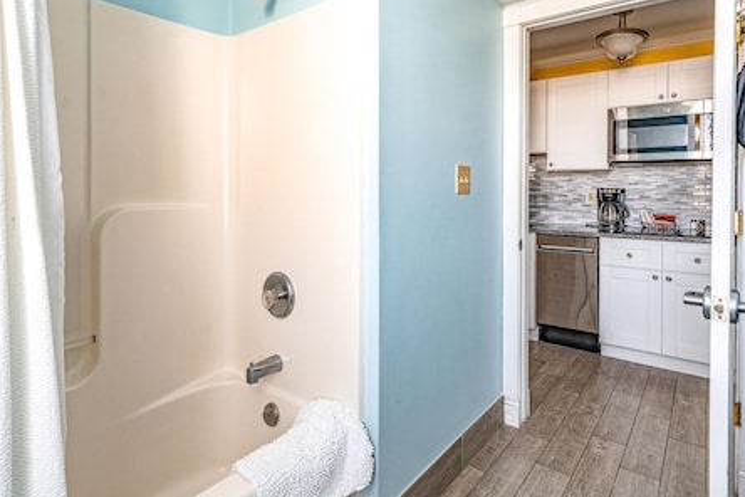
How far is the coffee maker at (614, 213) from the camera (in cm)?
343.4
